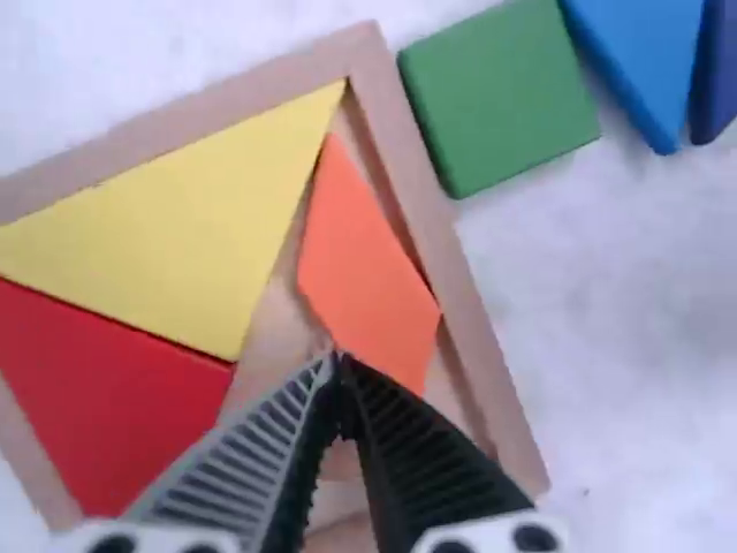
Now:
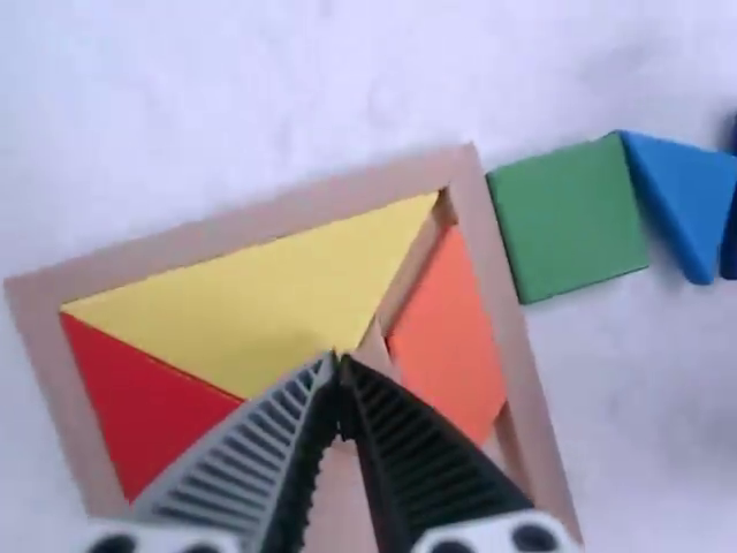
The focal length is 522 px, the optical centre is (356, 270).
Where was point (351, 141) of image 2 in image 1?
[240, 32]
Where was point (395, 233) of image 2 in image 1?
[299, 133]
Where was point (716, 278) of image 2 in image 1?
[685, 145]
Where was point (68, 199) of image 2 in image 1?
out of view
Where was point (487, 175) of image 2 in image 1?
[399, 55]
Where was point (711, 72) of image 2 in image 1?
out of view
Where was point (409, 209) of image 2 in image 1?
[311, 103]
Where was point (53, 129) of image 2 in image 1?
out of view
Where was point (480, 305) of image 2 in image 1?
[409, 207]
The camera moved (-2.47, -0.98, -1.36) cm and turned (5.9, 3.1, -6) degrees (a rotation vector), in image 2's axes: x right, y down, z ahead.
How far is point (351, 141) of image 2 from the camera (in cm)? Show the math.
Same point in image 1: (240, 32)
Lens distortion: small
Without the rotation = (240, 32) rotated by (-5.9, -3.1, 6) degrees = (238, 80)
Shift in x = 238 - 351 = -113 px
Pixels from centre = 238 - 356 = -118 px
Depth = (focal length · move right - pixels from centre · move ahead) / shift = (522 · (-2.47) - (-118) · (-1.36)) / (-113) = (-1289.34 - 160.48) / (-113) = -1449.82 / (-113) = 12.8 cm
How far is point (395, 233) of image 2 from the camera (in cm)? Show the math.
Same point in image 1: (299, 133)
Lens distortion: small
Without the rotation = (299, 133) rotated by (-5.9, -3.1, 6) degrees = (283, 182)
Shift in x = 283 - 395 = -112 px
Pixels from centre = 283 - 356 = -73 px
Depth = (focal length · move right - pixels from centre · move ahead) / shift = (522 · (-2.47) - (-73) · (-1.36)) / (-112) = (-1289.34 - 99.28) / (-112) = -1388.62 / (-112) = 12.4 cm
